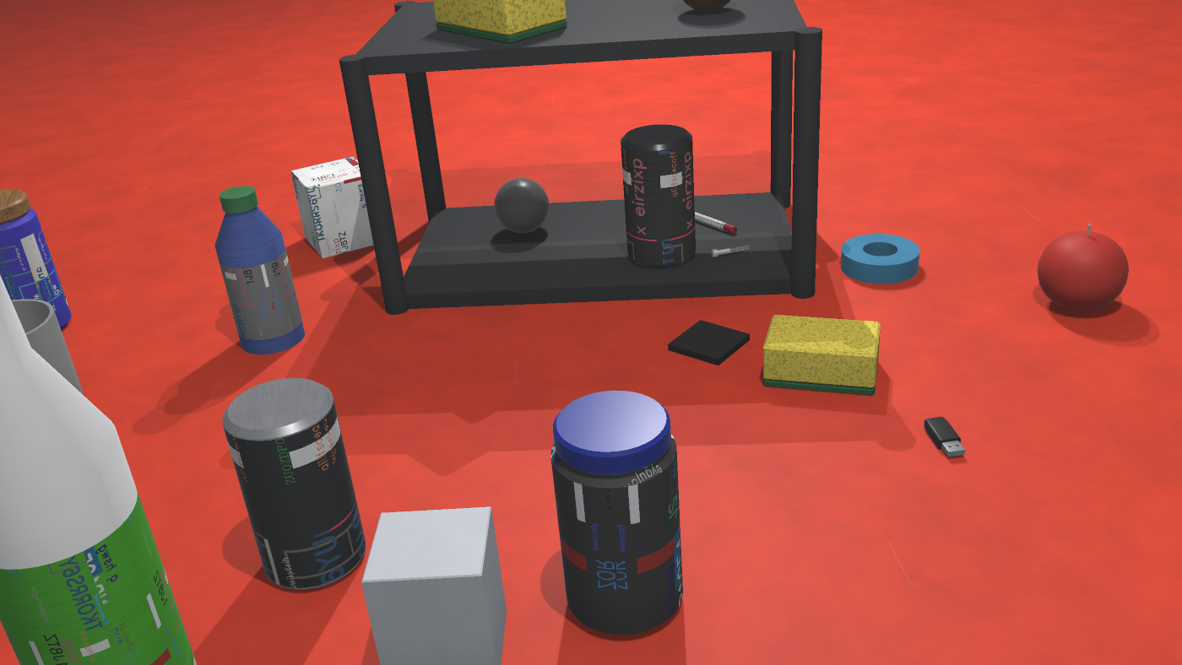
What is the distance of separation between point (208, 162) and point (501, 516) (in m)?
0.922

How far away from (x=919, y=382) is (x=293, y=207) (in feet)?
2.542

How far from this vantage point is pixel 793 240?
0.960 metres

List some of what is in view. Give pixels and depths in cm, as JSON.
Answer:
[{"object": "box", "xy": [333, 207], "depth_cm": 112.2}, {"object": "USB stick", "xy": [944, 436], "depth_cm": 76.2}]

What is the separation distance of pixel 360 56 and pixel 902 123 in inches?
29.87

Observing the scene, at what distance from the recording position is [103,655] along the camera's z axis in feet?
1.698

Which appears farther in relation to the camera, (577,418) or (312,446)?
(312,446)

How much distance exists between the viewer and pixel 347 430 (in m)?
0.842

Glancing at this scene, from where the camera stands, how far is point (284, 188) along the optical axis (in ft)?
4.394

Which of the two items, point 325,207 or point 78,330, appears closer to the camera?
point 78,330

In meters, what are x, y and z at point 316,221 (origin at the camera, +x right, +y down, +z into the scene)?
(-0.286, -0.115, 1.119)

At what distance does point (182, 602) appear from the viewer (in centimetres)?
68.1

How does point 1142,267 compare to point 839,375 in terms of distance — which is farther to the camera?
point 1142,267

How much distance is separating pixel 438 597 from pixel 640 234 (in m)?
0.512

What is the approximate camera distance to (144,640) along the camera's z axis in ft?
1.745

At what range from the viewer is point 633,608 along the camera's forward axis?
0.611 m

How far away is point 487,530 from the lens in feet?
1.955

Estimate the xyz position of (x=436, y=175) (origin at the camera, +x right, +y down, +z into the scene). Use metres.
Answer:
(-0.169, -0.171, 1.173)
